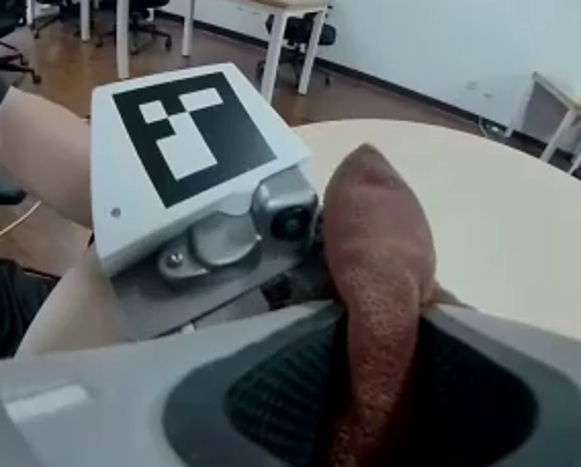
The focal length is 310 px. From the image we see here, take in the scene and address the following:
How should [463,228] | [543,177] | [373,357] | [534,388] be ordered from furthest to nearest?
[543,177]
[463,228]
[373,357]
[534,388]

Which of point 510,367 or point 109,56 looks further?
point 109,56

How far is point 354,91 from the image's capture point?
2709mm

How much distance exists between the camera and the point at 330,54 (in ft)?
9.555

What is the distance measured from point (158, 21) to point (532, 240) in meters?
4.191

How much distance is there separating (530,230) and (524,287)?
123 mm

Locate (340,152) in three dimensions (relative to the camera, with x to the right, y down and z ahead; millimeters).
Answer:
(69, -115, 431)

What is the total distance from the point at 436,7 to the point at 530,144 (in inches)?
73.09

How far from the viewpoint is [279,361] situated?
0.296ft

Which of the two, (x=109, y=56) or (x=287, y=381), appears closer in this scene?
(x=287, y=381)

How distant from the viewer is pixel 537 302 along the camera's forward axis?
0.274 metres

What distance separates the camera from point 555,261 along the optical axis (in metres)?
0.320

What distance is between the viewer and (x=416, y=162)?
17.17 inches

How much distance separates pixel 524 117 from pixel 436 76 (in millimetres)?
1095

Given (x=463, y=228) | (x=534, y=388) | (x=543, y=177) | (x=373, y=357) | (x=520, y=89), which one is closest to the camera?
(x=534, y=388)

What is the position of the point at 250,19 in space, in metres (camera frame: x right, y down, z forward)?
(-0.552, -2.209, 2.857)

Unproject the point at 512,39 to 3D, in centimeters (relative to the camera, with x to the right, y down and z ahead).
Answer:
(204.4, -179.1, 200.6)

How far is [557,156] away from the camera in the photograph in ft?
7.976

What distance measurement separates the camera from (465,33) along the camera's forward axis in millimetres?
2181

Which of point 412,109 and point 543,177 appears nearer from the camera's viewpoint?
point 543,177

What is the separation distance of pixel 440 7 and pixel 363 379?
10.574ft

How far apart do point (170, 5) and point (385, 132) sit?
3.939 m

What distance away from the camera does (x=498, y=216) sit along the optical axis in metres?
0.370
